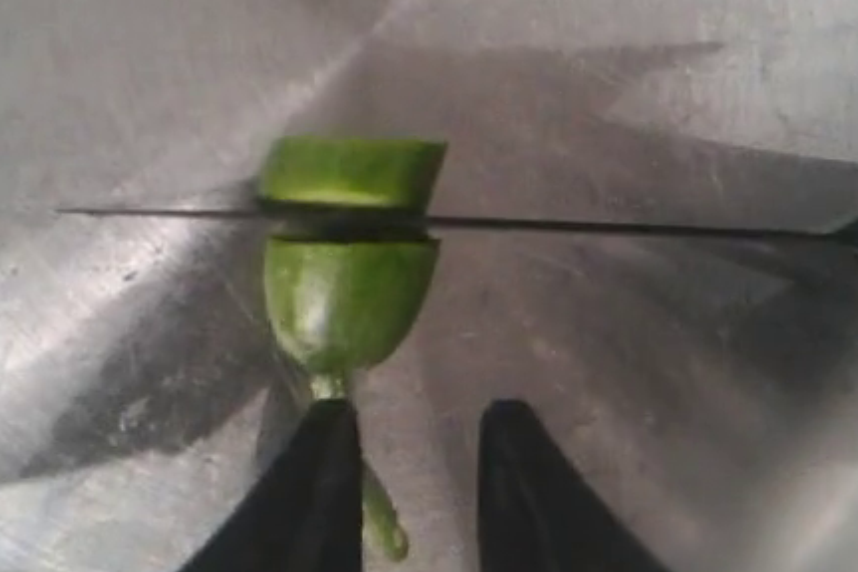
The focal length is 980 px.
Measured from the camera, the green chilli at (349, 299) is 0.13 m away.
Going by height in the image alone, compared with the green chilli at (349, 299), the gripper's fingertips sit lower.
